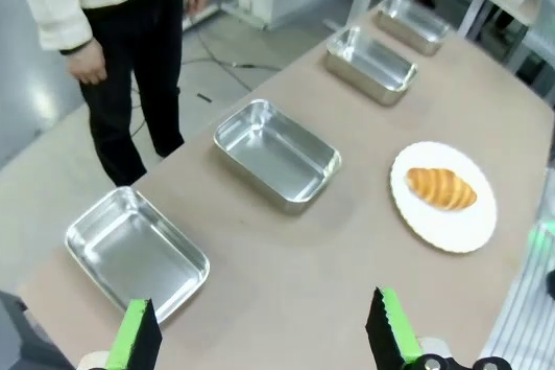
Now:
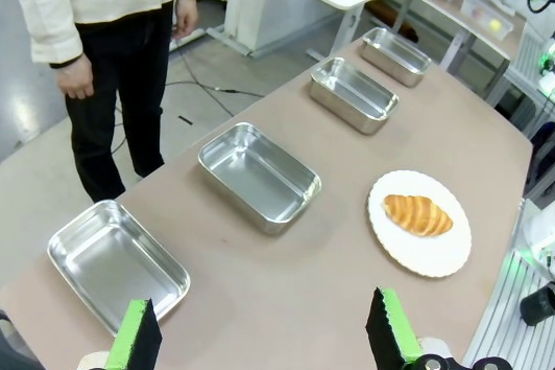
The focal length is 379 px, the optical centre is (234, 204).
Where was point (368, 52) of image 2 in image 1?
[384, 22]
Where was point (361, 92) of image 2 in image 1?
[379, 62]
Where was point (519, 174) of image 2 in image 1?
[542, 142]
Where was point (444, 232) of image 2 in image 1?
[469, 205]
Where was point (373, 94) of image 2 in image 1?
[392, 64]
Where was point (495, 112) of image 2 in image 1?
[515, 79]
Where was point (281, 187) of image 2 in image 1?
[300, 164]
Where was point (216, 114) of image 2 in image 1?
[234, 90]
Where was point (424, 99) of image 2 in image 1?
[443, 68]
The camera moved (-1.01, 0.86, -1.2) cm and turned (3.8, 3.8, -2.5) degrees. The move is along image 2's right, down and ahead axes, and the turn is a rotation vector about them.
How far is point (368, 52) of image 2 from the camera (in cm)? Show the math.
In image 1: (384, 22)
Lens distortion: too large to triangulate
Estimated depth ≈ 88.8 cm
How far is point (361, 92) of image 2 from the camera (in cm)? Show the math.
In image 1: (379, 62)
Lens distortion: too large to triangulate
Estimated depth ≈ 81.2 cm
